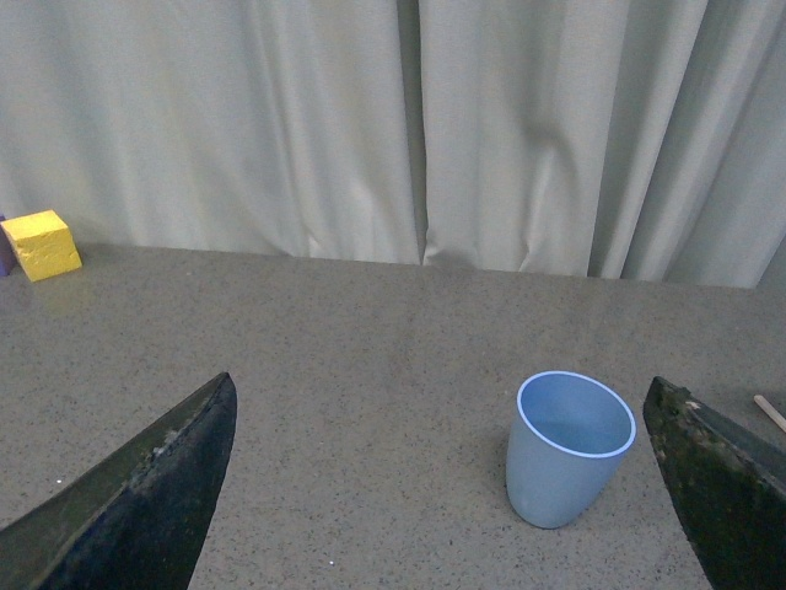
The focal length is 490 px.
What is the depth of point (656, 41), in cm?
55.1
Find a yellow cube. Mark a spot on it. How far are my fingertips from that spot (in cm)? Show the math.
Where the fingertips would meet: pixel (442, 391), depth ≈ 10.2 cm
Yellow cube: pixel (41, 245), depth ≈ 59.5 cm
Forward = object depth - fingertip depth = 59.5 - 10.2 = 49.3 cm
Right of the fingertips ≈ -44.1 cm
Down from the fingertips ≈ -8.8 cm
Distance = √(forward² + right² + down²) = √(49.3² + (-44.1)² + (-8.8)²) = 66.7 cm
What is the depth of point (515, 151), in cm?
61.6
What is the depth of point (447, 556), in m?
0.345
